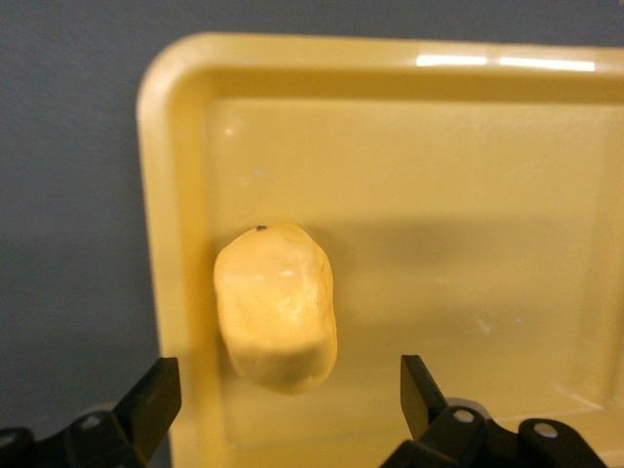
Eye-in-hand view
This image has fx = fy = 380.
Question: In this picture, how far from the camera is point (x=485, y=22) (mm)?
Answer: 212 millimetres.

Question: Find the potato. Give the pixel, then the depth in mm.
Answer: (x=278, y=304), 173 millimetres

Question: Please report the distance between the lens and point (x=471, y=65). Answer in mm.
Answer: 191 millimetres.

Question: Range to the tray at (x=409, y=68) (mm)?
Answer: 191 millimetres.

